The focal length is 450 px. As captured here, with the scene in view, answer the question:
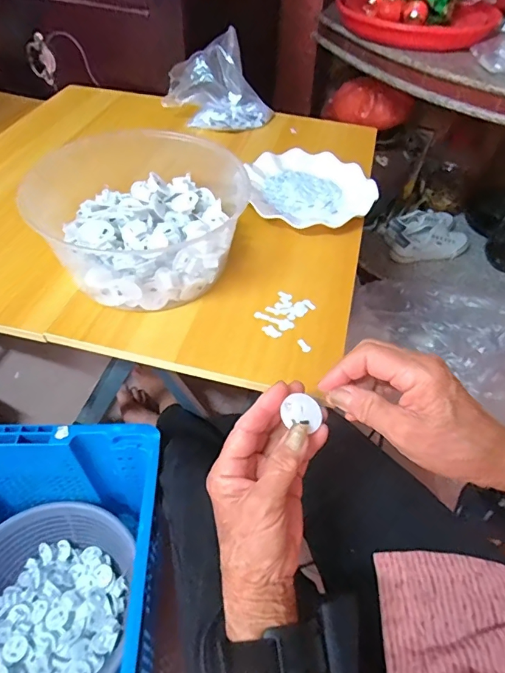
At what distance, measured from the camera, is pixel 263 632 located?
301mm

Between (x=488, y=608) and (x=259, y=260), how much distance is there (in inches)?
16.36

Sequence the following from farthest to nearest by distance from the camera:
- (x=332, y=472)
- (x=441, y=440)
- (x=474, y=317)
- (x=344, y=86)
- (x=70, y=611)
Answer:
(x=344, y=86), (x=474, y=317), (x=70, y=611), (x=332, y=472), (x=441, y=440)

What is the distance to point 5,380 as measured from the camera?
1.07m

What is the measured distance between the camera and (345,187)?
0.65 meters

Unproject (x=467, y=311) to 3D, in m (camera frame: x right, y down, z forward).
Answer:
(0.445, -0.052, 0.933)

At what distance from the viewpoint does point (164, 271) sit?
0.47 meters

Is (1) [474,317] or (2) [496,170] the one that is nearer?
(1) [474,317]

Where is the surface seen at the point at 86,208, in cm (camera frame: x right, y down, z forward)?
(-19.5, -15.1, 53.0)

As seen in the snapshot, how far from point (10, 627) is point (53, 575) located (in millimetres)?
88

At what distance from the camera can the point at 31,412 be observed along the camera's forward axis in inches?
40.51

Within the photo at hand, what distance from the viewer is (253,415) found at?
34.9 centimetres

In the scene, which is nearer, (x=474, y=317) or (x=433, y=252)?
(x=474, y=317)

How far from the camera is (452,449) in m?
0.29

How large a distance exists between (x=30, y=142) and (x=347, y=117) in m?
0.77

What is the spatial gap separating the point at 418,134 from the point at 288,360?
1.27m

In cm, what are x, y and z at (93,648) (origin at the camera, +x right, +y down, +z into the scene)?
(-24.8, 48.6, 70.2)

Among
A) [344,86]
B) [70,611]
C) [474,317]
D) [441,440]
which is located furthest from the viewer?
[344,86]

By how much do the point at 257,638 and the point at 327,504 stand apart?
0.706 ft

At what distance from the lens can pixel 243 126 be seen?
30.62 inches

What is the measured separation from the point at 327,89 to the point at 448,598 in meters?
1.36

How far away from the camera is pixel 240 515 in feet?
1.03
